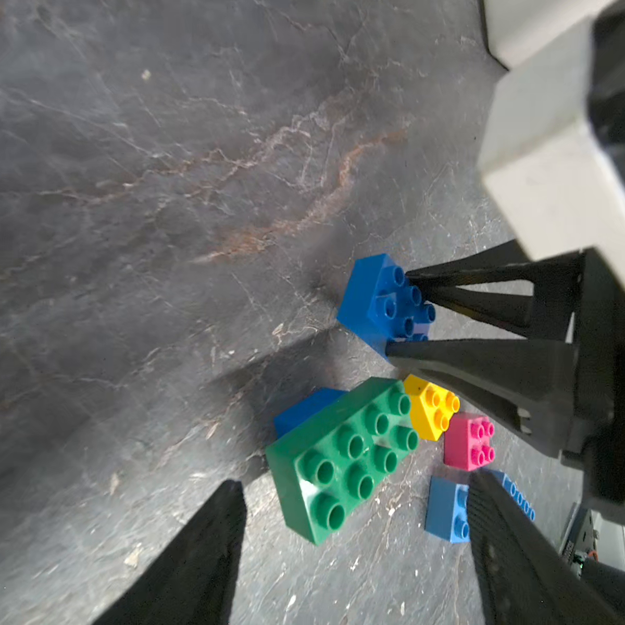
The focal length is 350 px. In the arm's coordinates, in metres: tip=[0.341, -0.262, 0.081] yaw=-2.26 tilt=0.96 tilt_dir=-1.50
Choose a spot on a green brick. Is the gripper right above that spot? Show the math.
Green brick: pixel (331, 461)
Spot straight below the gripper: (278, 472)
Error right in the picture ~ 0.015 m
Error up in the picture ~ 0.002 m
Picture right, in the arm's axes = (cos(yaw), sin(yaw)) = (cos(-2.26), sin(-2.26)) = (-0.636, -0.772)
Picture up, in the arm's axes = (-sin(yaw), cos(yaw)) = (0.772, -0.636)
Move = error right * picture right + error up * picture up = 0.015 * (-0.636, -0.772) + 0.002 * (0.772, -0.636) = (-0.008, -0.013) m
Target = tip + move = (0.341, -0.262) + (-0.008, -0.013) = (0.333, -0.275) m
Distance to move = sqrt((-0.008)**2 + (-0.013)**2) = 0.015 m
Lined up (within 0.02 m)? 0.015 < 0.02, so yes
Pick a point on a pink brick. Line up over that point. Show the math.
Pink brick: pixel (470, 452)
Spot straight below the gripper: (278, 472)
Error right in the picture ~ 0.163 m
Error up in the picture ~ -0.026 m, ignoring height (the point only appears above the landing spot because of the viewpoint)
Picture right, in the arm's axes = (cos(yaw), sin(yaw)) = (cos(-2.26), sin(-2.26)) = (-0.636, -0.772)
Picture up, in the arm's axes = (-sin(yaw), cos(yaw)) = (0.772, -0.636)
Move = error right * picture right + error up * picture up = 0.163 * (-0.636, -0.772) + (-0.026) * (0.772, -0.636) = (-0.124, -0.109) m
Target = tip + move = (0.341, -0.262) + (-0.124, -0.109) = (0.217, -0.371) m
Distance to move = sqrt((-0.124)**2 + (-0.109)**2) = 0.165 m
Already lined up (within 0.02 m)? 0.165 >= 0.02, so no
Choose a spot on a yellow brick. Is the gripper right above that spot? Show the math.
Yellow brick: pixel (435, 402)
Spot straight below the gripper: (278, 472)
Error right in the picture ~ 0.116 m
Error up in the picture ~ 0.010 m
Picture right, in the arm's axes = (cos(yaw), sin(yaw)) = (cos(-2.26), sin(-2.26)) = (-0.636, -0.772)
Picture up, in the arm's axes = (-sin(yaw), cos(yaw)) = (0.772, -0.636)
Move = error right * picture right + error up * picture up = 0.116 * (-0.636, -0.772) + 0.010 * (0.772, -0.636) = (-0.066, -0.096) m
Target = tip + move = (0.341, -0.262) + (-0.066, -0.096) = (0.275, -0.358) m
Distance to move = sqrt((-0.066)**2 + (-0.096)**2) = 0.116 m
Lined up (within 0.02 m)? 0.116 >= 0.02, so no
